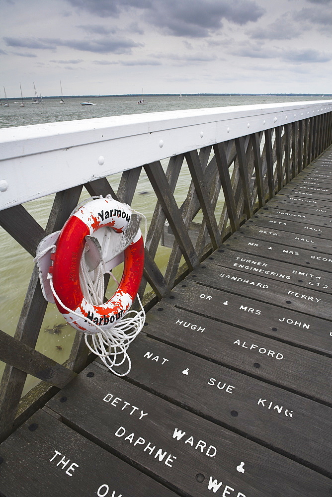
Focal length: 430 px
The weathered wooden plank seen at x=160, y=214 width?
approx. 0.09 m
What is the longest dimension of the coiled white rope seen at x=122, y=328?
approx. 1.03 m
Tell me the distance between the camera and the coiled white rope seen at x=122, y=328.
approx. 2.56 m
Let me know the length of the red and white life ring seen at x=72, y=261.
approx. 0.68 m
